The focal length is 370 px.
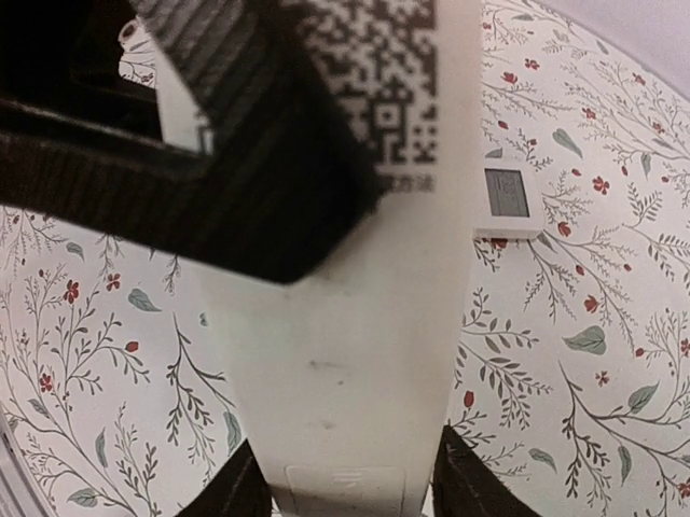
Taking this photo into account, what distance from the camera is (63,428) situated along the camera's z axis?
0.639ft

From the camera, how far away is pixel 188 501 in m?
0.18

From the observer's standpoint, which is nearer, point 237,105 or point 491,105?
point 237,105

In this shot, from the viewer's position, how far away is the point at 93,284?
0.775ft

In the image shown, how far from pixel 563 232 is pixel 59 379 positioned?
384 millimetres

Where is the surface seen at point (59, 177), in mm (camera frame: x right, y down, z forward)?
(-29, -8, 29)

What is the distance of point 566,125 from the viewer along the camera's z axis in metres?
0.26

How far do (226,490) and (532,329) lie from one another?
0.645 ft

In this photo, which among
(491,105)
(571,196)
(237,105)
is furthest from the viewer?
(491,105)

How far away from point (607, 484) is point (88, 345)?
1.198ft

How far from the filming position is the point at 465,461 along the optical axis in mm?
72

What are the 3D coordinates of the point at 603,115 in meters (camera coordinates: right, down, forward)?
(0.236, -0.129, 0.264)

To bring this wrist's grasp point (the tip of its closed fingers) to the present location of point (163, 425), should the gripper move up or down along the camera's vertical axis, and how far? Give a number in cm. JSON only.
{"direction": "down", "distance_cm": 5.4}

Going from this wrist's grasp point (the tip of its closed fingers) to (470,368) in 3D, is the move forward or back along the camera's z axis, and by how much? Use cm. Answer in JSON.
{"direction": "forward", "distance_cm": 10.5}

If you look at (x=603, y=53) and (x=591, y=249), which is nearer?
(x=591, y=249)

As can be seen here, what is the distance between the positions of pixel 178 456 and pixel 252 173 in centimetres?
22.5

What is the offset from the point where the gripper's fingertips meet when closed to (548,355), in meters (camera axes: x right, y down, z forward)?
(0.122, 0.008, 0.103)

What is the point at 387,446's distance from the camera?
0.06 metres

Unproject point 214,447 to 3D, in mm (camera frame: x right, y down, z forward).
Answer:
(-79, 114, 190)

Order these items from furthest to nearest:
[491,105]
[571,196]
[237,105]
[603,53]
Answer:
1. [603,53]
2. [491,105]
3. [571,196]
4. [237,105]

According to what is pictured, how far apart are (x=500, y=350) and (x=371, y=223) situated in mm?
193

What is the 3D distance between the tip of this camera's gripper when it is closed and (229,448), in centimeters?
13.4

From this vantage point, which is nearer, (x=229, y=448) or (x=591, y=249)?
(x=229, y=448)

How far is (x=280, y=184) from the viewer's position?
0.03 m

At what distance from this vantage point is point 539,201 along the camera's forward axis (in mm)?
218

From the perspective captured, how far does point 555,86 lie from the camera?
279mm

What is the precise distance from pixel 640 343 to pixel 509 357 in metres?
0.10
